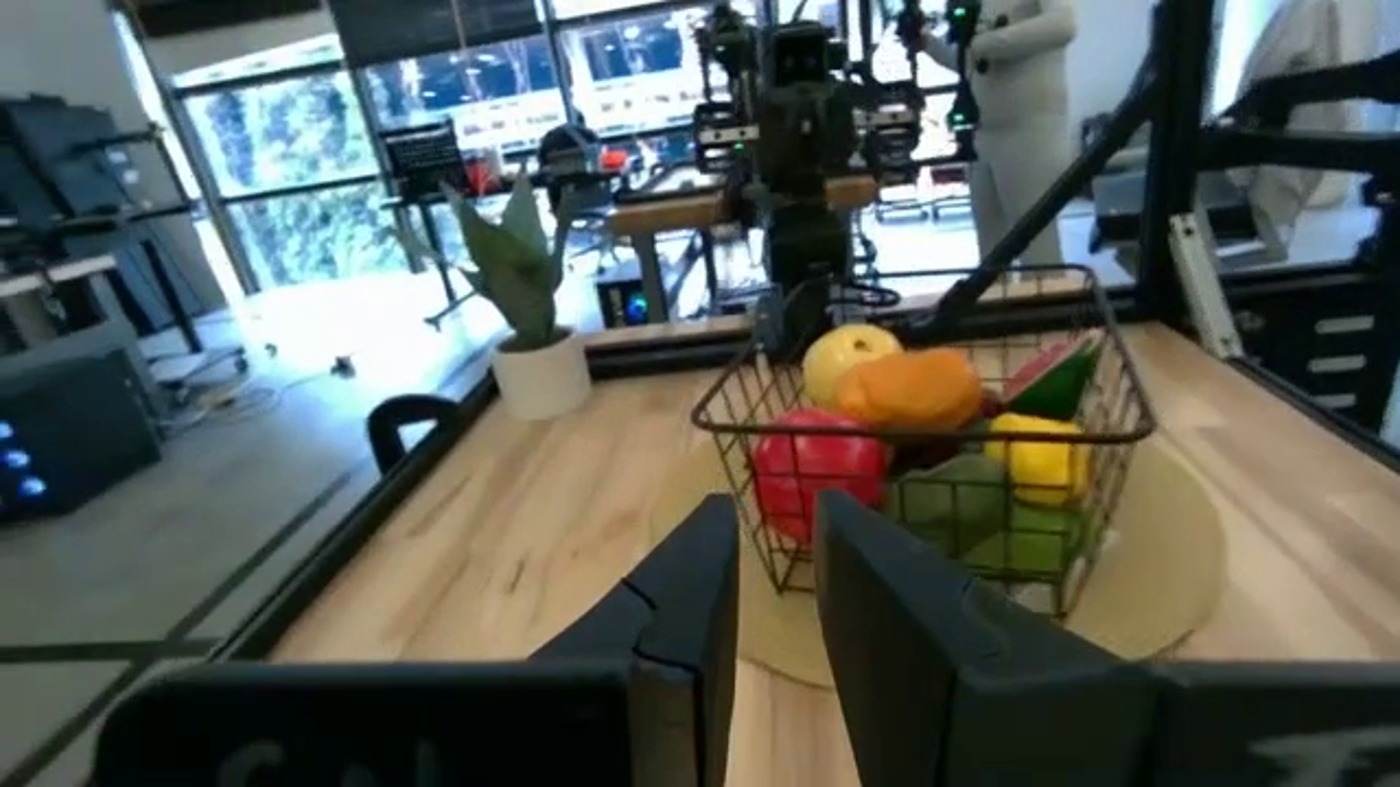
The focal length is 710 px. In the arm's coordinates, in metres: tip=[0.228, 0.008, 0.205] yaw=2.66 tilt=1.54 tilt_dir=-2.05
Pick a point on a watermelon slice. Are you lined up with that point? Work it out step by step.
Watermelon slice: at (1042, 392)
Spot straight below the gripper: below the picture
Error right in the picture ≈ 0.183 m
Error up in the picture ≈ 0.315 m
Picture right, in the arm's axes = (cos(yaw), sin(yaw)) = (cos(2.66), sin(2.66)) = (-0.886, 0.463)
Picture up, in the arm's axes = (-sin(yaw), cos(yaw)) = (-0.463, -0.886)
Move = error right × picture right + error up × picture up = 0.183 × (-0.886, 0.463) + 0.315 × (-0.463, -0.886) = (-0.308, -0.194) m
Goal = tip + move = (0.228, 0.008) + (-0.308, -0.194) = (-0.080, -0.186) m
Length of the move = √((-0.308)² + (-0.194)²) = 0.364 m
Lined up (within 0.02 m)? 0.364 ≥ 0.02, so no
